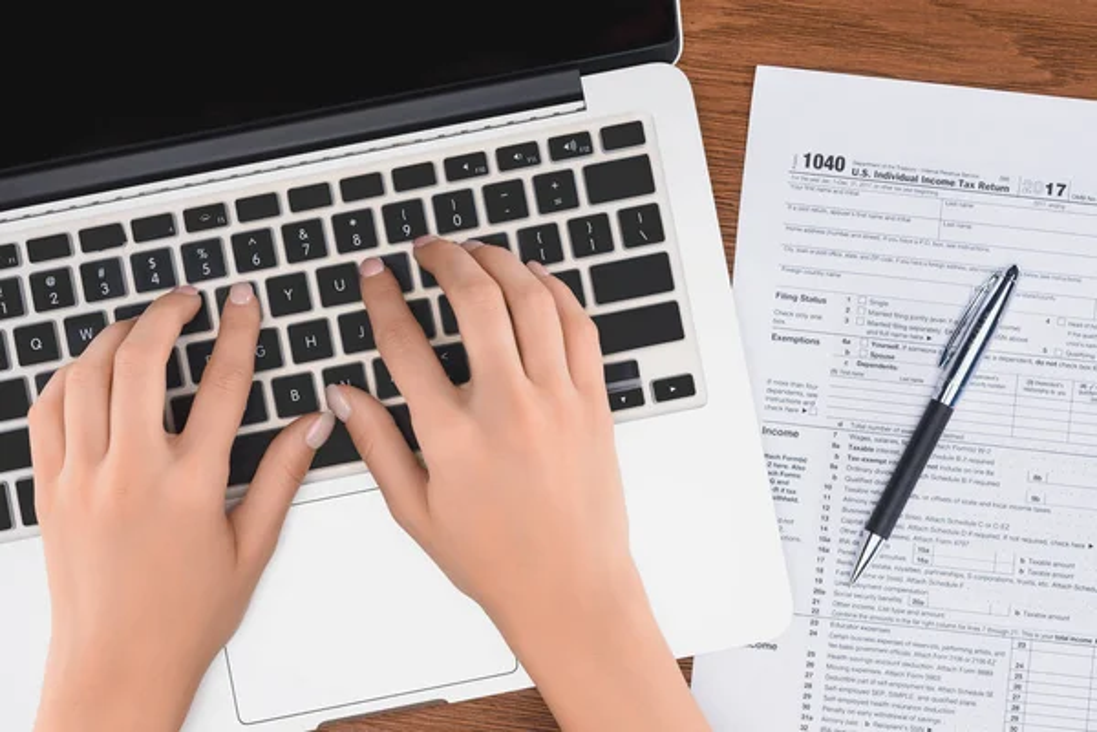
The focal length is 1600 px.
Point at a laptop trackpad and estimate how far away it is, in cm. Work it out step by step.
Position in the image: (355, 619)
Endpoints: (242, 626), (479, 612)
Size in the image = sqrt((479 - 242)**2 + (626 - 612)**2) = 237 px
Physical size ~ 8.7 cm
Depth = focal length * physical size / size in the image = 1600 * 8.7 / 237 = 58.7 cm
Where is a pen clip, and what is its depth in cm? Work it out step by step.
Position in the image: (968, 319)
Endpoints: (940, 366), (995, 273)
Size in the image = sqrt((995 - 940)**2 + (366 - 273)**2) = 108 px
Physical size ~ 4.2 cm
Depth = focal length * physical size / size in the image = 1600 * 4.2 / 108 = 62.2 cm
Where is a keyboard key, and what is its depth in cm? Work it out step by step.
Position in the image: (640, 328)
Endpoints: (598, 333), (681, 319)
Size in the image = sqrt((681 - 598)**2 + (333 - 319)**2) = 84 px
Physical size ~ 3.0 cm
Depth = focal length * physical size / size in the image = 1600 * 3.0 / 84 = 57.1 cm
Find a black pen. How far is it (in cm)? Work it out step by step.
Position in the image: (938, 409)
Endpoints: (851, 581), (1015, 266)
Size in the image = sqrt((1015 - 851)**2 + (581 - 266)**2) = 355 px
Physical size ~ 13.8 cm
Depth = focal length * physical size / size in the image = 1600 * 13.8 / 355 = 62.2 cm
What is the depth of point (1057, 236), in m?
0.628
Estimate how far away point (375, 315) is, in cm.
57.0
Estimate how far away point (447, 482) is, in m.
0.565
